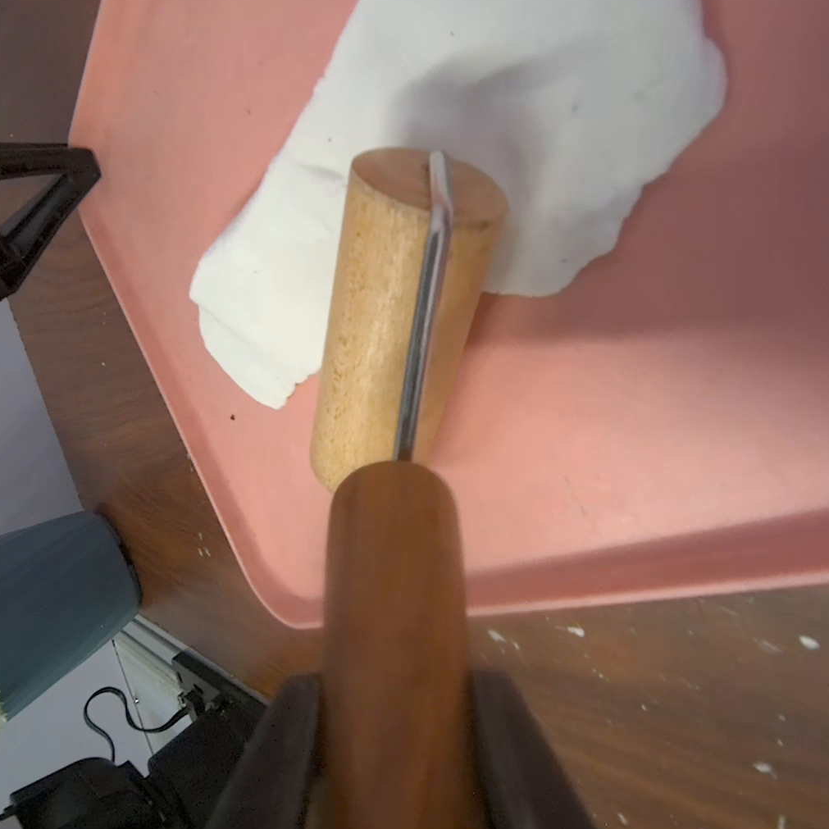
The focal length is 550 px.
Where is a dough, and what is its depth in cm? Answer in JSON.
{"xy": [498, 91], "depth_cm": 13.5}
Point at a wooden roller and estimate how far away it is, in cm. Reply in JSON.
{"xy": [401, 303], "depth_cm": 12.1}
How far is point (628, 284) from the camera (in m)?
0.134
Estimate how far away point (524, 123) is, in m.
0.134
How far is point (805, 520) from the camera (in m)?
0.127
